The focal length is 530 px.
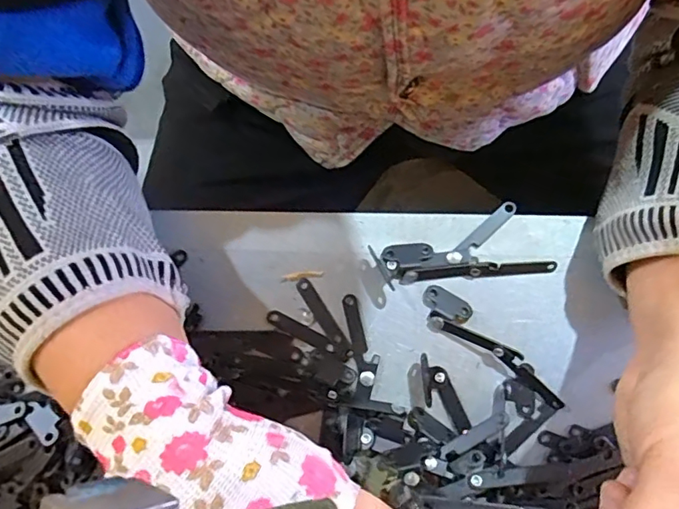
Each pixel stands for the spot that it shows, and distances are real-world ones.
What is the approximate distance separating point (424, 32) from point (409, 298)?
0.146 meters

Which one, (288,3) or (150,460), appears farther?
(288,3)

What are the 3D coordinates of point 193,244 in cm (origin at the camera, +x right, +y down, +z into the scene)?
(-8.6, -0.6, 31.8)

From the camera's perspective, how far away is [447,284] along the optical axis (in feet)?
1.007

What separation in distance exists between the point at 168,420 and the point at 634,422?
18.2cm

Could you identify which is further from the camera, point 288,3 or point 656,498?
point 288,3

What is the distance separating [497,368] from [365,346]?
7.7 cm

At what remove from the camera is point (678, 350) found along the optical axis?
0.695 ft

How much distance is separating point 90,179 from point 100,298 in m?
0.065

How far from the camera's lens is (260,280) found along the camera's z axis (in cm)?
31.4

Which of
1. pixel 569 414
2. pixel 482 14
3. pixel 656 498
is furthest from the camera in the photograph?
pixel 569 414

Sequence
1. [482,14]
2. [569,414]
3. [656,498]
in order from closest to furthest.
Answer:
1. [656,498]
2. [482,14]
3. [569,414]

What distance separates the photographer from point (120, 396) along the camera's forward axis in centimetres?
20.0

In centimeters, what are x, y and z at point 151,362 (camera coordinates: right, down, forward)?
(-7.2, 4.2, 20.9)

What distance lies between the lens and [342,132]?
43.3 centimetres

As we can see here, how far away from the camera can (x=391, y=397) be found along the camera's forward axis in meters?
0.300

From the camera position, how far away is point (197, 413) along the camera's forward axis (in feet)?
0.654

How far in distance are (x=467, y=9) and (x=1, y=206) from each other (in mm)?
227

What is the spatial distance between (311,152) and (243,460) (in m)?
0.316

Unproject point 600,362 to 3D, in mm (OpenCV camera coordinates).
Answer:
(151, 63, 297)

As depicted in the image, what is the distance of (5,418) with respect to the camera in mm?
309

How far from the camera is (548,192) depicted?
49.5cm
